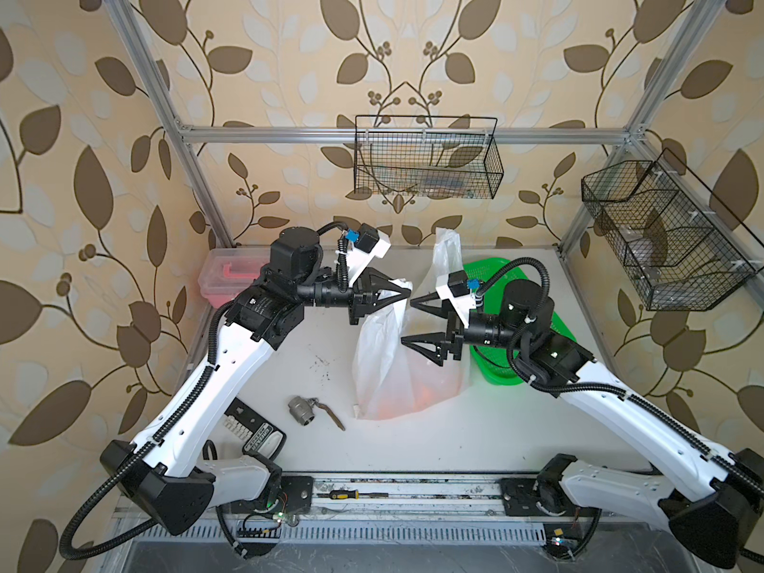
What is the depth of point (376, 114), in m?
0.916
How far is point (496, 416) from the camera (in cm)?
83.8
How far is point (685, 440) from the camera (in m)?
0.423
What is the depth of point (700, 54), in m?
0.772
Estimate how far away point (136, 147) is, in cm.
80.5
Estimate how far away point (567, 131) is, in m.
0.941
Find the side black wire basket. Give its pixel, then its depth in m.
(681, 248), 0.746 m
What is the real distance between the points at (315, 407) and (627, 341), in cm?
86.2
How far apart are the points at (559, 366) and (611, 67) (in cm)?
76.5
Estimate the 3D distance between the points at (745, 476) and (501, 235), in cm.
93.2
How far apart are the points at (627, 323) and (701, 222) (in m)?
0.350
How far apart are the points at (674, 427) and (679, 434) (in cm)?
0.9
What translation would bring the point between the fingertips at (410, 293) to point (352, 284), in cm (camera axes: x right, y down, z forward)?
-9.3, -1.5, -4.2
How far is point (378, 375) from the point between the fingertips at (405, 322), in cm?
12.9
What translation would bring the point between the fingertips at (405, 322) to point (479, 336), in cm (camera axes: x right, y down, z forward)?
11.6, 1.7, -5.7
